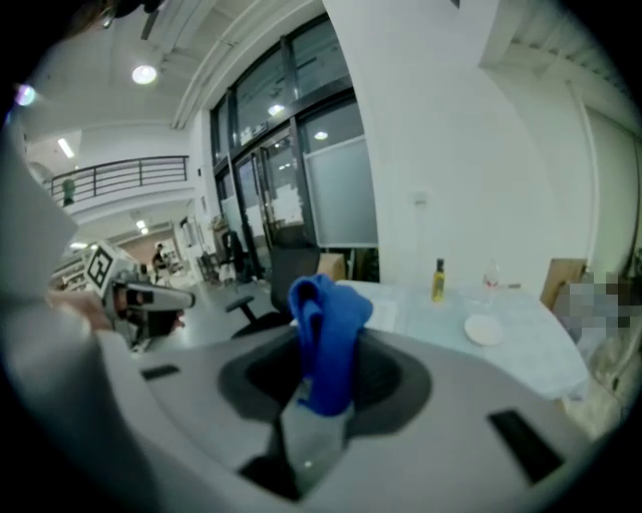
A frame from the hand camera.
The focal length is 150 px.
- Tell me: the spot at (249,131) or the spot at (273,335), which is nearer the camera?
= spot at (273,335)
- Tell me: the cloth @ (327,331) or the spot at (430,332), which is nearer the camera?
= cloth @ (327,331)
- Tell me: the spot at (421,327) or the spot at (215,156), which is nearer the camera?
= spot at (421,327)
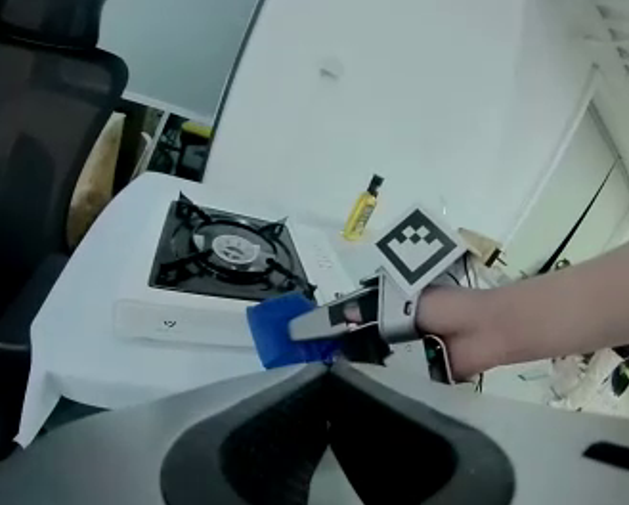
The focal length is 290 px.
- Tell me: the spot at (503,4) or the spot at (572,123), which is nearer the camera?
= spot at (503,4)
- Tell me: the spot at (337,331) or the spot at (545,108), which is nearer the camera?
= spot at (337,331)
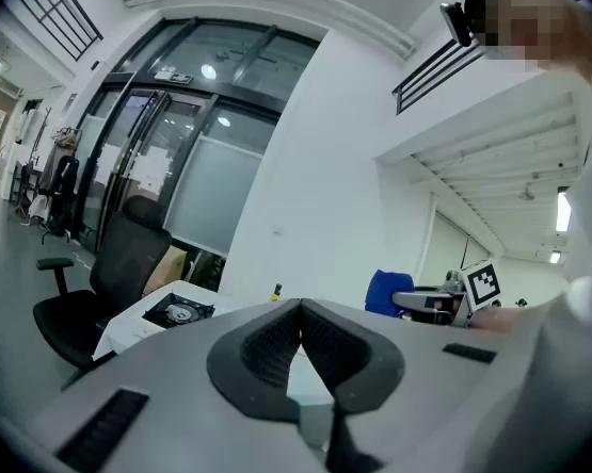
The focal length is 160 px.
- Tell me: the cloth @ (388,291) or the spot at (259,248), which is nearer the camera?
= cloth @ (388,291)
